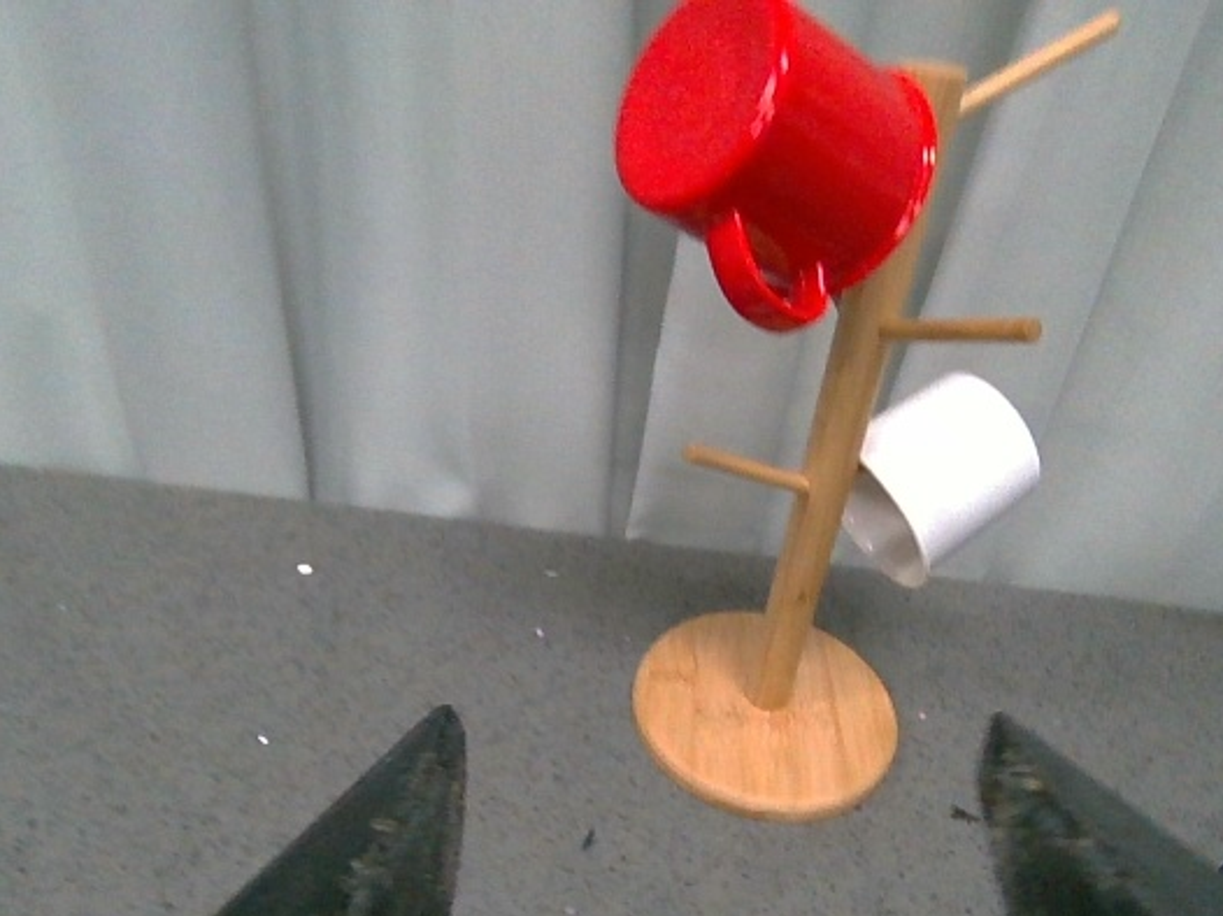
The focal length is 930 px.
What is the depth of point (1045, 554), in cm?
56.8
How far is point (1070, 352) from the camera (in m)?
0.477
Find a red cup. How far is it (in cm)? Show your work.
Position in the image: (777, 145)
Edges: (686, 228), (858, 56)
Span in the image = sqrt((858 - 686)**2 + (228 - 56)**2) = 243 px
Real span ~ 6.6 cm
Depth = focal length * real span / span in the image = 930 * 6.6 / 243 = 25.3 cm
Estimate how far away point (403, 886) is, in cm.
7.9
